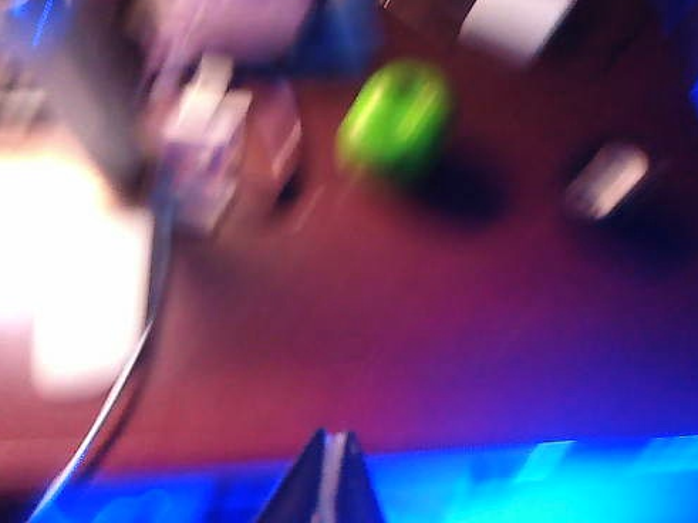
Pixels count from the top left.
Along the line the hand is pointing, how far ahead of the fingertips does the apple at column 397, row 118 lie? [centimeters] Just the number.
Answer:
37.5
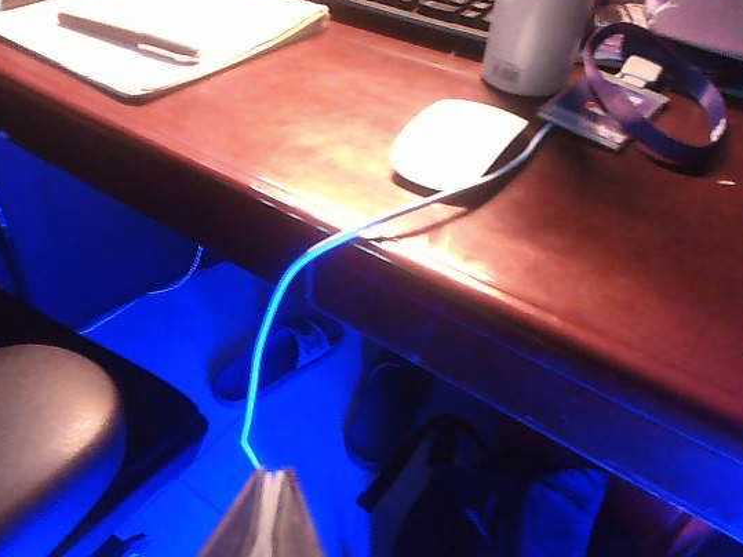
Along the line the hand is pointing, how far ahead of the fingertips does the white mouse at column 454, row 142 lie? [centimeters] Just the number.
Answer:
29.4
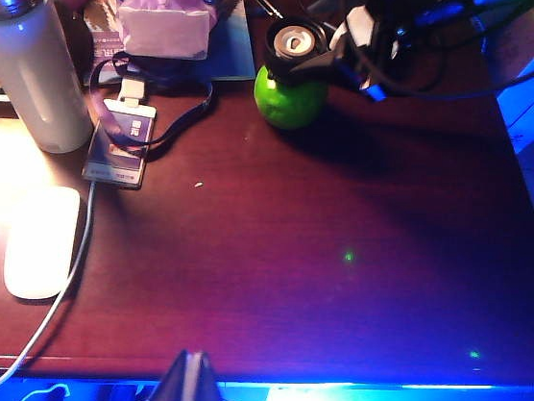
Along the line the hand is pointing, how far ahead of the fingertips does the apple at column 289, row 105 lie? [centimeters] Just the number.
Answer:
38.2
